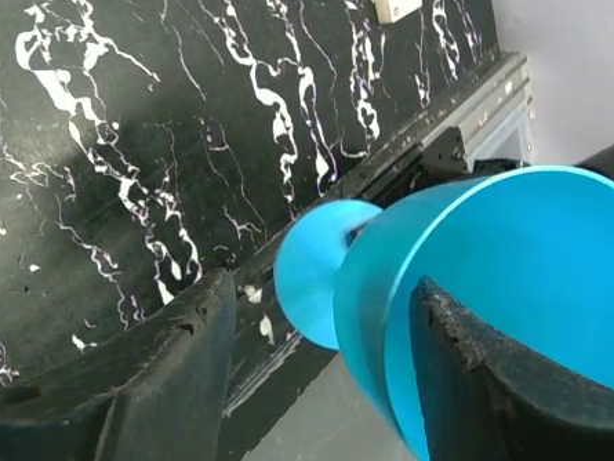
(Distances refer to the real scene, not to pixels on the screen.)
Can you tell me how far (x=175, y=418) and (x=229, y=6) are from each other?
0.39 metres

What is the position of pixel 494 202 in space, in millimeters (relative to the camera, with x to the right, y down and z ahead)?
(53, -8, 167)

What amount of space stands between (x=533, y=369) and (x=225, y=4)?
39.5 cm

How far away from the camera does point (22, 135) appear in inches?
13.28

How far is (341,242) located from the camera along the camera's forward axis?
28.8cm

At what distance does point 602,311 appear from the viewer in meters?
0.17

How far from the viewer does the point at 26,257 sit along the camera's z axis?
0.35 m

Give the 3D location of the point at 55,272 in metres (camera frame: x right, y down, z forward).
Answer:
(-0.150, 0.025, 0.364)

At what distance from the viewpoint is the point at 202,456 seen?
0.10 m

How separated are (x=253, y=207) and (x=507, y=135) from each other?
0.44 m

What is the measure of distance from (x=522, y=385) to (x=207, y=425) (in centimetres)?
5.9

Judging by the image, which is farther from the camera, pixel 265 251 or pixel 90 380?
pixel 265 251

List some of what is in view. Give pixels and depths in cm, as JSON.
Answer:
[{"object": "bowl", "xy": [527, 267], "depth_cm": 18.2}]

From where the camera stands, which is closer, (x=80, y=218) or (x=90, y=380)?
(x=90, y=380)

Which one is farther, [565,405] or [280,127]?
[280,127]

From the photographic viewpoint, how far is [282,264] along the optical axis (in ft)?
0.96

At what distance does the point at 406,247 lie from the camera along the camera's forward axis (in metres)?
0.14

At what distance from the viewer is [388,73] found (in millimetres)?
572
